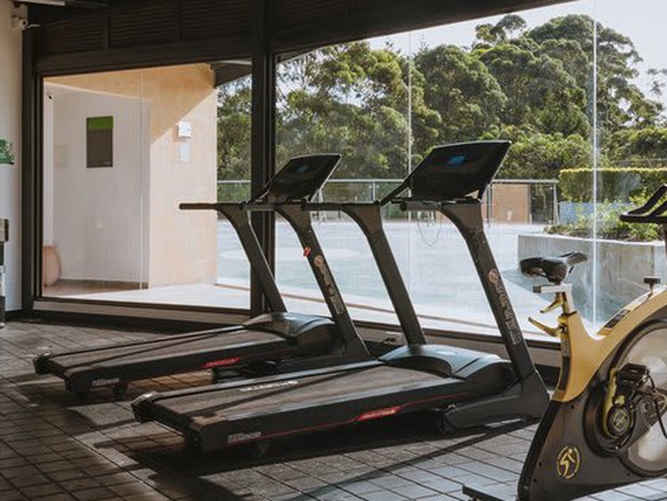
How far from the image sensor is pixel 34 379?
235 inches

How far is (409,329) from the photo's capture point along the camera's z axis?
5.25m

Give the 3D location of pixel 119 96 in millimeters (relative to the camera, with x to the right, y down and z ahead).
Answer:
(-2075, -1491, 8589)

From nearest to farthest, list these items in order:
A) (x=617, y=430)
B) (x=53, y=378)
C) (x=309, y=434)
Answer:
(x=617, y=430) < (x=309, y=434) < (x=53, y=378)

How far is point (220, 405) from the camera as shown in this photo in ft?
14.1

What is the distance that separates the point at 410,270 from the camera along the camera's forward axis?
6.74 m

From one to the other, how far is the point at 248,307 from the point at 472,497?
14.9 feet

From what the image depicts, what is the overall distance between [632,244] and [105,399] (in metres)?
3.42

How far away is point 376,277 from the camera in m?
7.05

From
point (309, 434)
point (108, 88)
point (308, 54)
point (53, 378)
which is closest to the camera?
point (309, 434)

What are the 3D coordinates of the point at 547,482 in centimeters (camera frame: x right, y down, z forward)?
(79, 85, 332)

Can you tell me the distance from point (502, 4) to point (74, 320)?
16.7 ft

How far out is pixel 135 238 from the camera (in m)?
8.55

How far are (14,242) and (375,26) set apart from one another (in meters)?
4.45

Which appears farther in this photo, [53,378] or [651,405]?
[53,378]

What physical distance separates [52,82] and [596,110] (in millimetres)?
5530

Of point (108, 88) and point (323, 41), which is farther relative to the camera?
point (108, 88)

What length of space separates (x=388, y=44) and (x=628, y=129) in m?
1.98

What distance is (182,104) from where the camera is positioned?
8.29m

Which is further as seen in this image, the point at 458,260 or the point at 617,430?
the point at 458,260

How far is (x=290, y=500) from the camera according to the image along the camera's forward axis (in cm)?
363

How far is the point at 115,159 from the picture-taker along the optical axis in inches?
340

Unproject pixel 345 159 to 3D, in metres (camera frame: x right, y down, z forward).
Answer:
(0.09, -0.74, 7.27)
